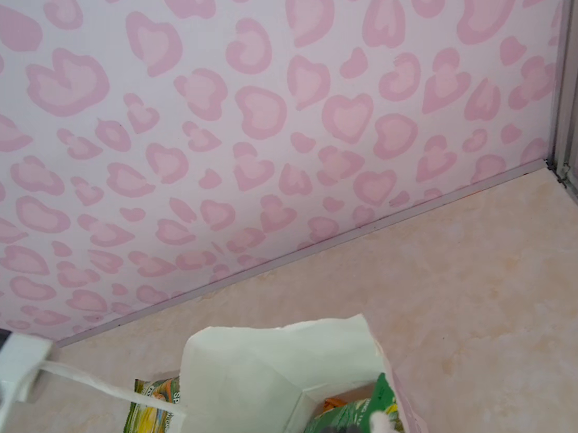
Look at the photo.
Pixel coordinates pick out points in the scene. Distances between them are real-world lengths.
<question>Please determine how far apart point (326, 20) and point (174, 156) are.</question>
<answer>27.4 cm</answer>
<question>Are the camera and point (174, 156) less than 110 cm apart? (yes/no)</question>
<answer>yes</answer>
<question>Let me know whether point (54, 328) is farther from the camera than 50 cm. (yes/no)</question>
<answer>yes</answer>
